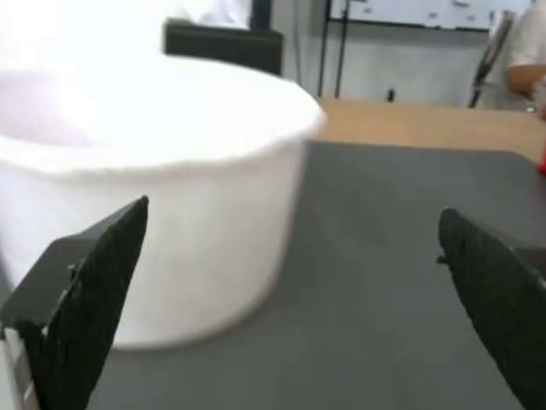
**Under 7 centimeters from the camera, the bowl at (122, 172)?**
No.

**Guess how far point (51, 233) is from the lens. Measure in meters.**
About 0.179 meters.

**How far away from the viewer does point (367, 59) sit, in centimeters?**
About 310.6 centimeters.

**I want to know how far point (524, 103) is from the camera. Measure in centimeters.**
About 187.2 centimeters.

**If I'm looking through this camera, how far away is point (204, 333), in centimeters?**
About 22.0 centimeters.

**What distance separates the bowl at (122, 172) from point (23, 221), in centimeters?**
About 6.2 centimeters.

